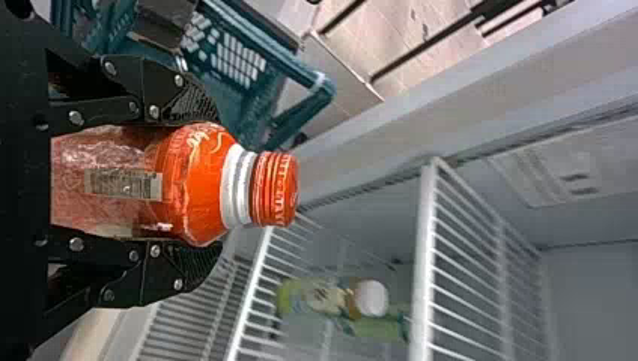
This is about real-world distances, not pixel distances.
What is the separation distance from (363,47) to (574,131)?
1178 mm

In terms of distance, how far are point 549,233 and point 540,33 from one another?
338 millimetres

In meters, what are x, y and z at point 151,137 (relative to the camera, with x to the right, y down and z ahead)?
(-0.076, -0.018, 0.144)

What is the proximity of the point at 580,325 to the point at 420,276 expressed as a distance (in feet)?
1.150

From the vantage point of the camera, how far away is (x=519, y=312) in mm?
456

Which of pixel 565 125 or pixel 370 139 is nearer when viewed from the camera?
pixel 565 125

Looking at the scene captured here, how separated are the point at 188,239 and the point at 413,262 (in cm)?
59.5

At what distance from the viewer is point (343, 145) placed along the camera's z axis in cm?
39.2

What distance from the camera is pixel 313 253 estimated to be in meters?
0.650

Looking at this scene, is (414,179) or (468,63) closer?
(468,63)

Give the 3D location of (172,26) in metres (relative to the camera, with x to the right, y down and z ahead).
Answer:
(-0.081, -0.081, 0.172)

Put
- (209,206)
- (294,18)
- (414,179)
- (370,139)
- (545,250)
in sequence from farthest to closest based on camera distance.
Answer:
(294,18)
(545,250)
(414,179)
(370,139)
(209,206)

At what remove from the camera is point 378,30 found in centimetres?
148.2

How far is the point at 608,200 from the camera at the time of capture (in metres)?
0.381

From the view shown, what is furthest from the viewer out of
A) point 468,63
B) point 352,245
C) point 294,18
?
point 294,18

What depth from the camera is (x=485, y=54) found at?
0.921 feet

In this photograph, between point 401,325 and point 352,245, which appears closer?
point 401,325

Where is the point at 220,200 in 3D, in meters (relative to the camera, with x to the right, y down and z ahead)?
(-0.046, 0.010, 0.146)

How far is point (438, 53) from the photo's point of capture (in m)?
1.845

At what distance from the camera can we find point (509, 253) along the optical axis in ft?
1.521

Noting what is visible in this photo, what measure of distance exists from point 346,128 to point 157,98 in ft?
0.925

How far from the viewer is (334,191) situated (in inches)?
19.36

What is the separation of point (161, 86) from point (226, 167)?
43 millimetres
